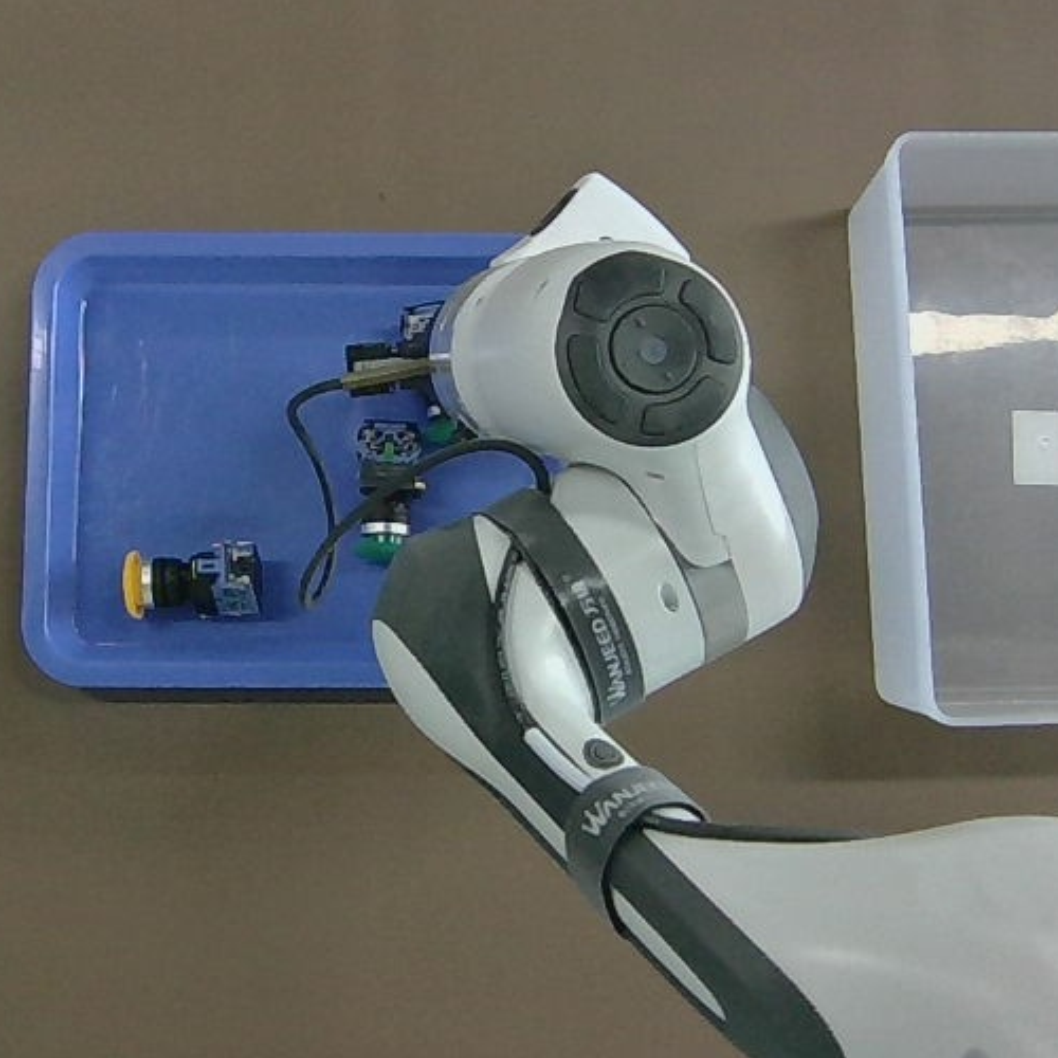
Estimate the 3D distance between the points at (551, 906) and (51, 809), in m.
0.298
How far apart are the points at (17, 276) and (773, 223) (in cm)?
46.8
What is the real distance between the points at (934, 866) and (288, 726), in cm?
48.0
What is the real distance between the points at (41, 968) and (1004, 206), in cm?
73.9
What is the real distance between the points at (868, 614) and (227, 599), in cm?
38.2
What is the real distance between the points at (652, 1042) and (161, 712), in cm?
34.4
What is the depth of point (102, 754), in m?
0.853
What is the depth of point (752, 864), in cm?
46.2
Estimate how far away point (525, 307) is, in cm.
55.0
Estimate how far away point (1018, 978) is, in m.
0.404
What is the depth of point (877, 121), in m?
0.913
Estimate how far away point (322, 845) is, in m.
0.852
